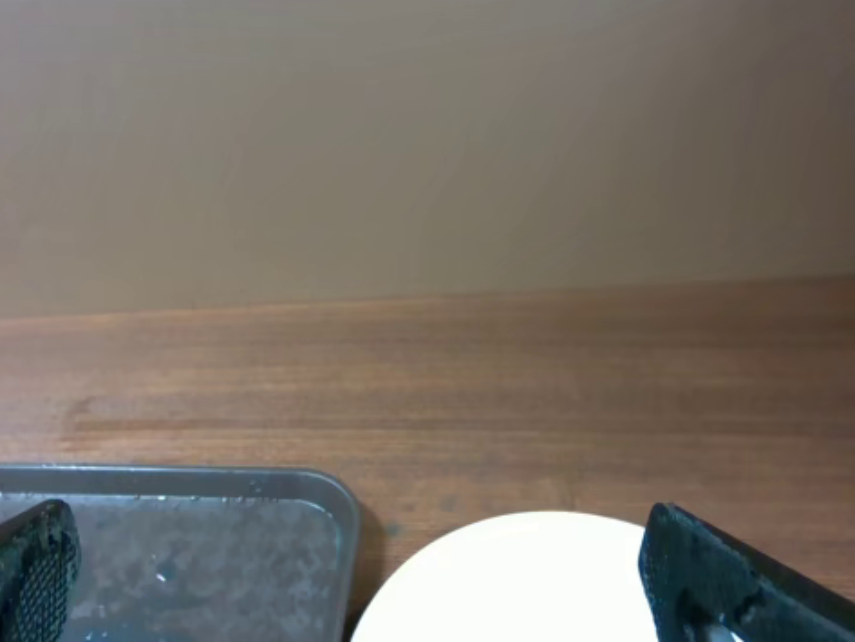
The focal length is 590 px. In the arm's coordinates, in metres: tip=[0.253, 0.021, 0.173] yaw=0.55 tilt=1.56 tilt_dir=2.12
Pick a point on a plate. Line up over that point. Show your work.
Plate: pixel (546, 570)
Going straight down, the gripper lands: below the picture
Error right in the picture ≈ 0.073 m
Error up in the picture ≈ 0.131 m
Picture right, in the arm's axes = (cos(yaw), sin(yaw)) = (cos(0.55), sin(0.55)) = (0.853, 0.523)
Picture up, in the arm's axes = (-sin(yaw), cos(yaw)) = (-0.523, 0.853)
Move = error right · picture right + error up · picture up = 0.073 · (0.853, 0.523) + 0.131 · (-0.523, 0.853) = (-0.006, 0.150) m
Target = tip + move = (0.253, 0.021) + (-0.006, 0.150) = (0.247, 0.171) m
Length of the move = √((-0.006)² + 0.150²) = 0.150 m
Lined up before the move (within 0.02 m)? 0.150 ≥ 0.02, so no
